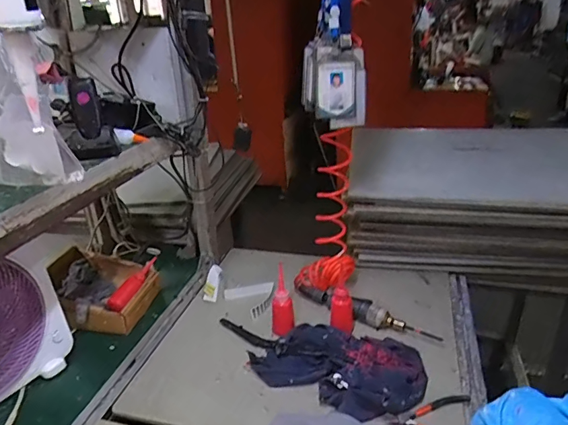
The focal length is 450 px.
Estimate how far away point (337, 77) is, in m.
0.844
